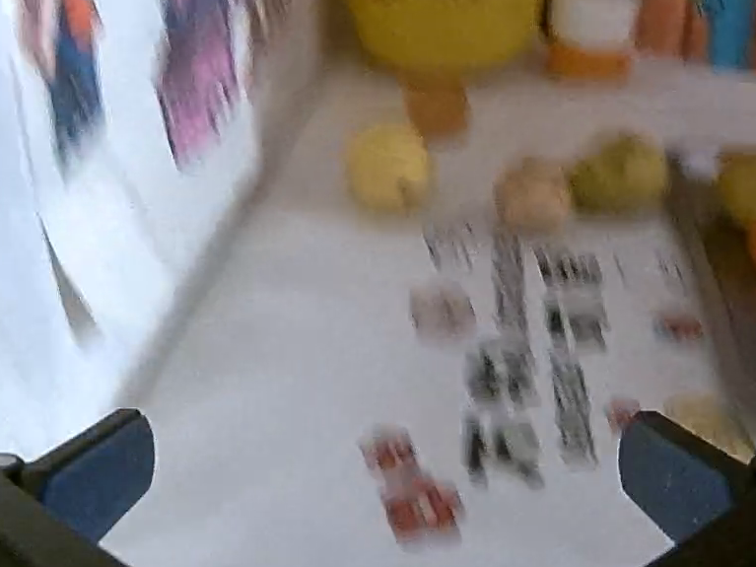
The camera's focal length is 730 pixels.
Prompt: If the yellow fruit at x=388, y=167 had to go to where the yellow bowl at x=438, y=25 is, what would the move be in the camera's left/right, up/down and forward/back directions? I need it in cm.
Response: 4.1 right, 13.4 up and 15.7 forward

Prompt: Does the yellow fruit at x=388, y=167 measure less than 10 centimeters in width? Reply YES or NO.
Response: YES

